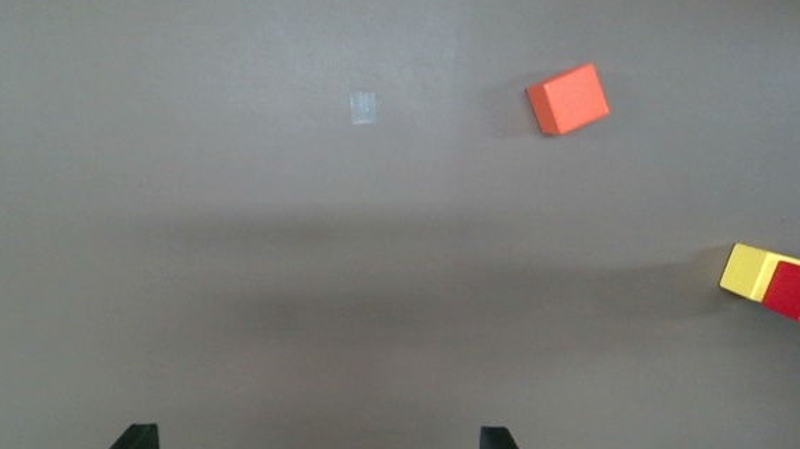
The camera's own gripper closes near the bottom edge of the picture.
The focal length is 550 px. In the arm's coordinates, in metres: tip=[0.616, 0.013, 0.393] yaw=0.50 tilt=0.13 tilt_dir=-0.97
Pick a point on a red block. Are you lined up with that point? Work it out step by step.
Red block: pixel (567, 100)
Where the gripper would land: (339, 211)
Gap right in the image ~ 0.212 m
Gap up in the image ~ 0.104 m
Image right, in the arm's axes = (cos(yaw), sin(yaw)) = (cos(0.50), sin(0.50)) = (0.878, 0.479)
Image up, in the arm's axes = (-sin(yaw), cos(yaw)) = (-0.479, 0.878)
Move = gap right * image right + gap up * image up = 0.212 * (0.878, 0.479) + 0.104 * (-0.479, 0.878) = (0.136, 0.193) m
Target = tip + move = (0.616, 0.013) + (0.136, 0.193) = (0.752, 0.206) m
Distance to move = sqrt(0.136**2 + 0.193**2) = 0.236 m
Lined up (within 0.02 m)? 0.236 >= 0.02, so no
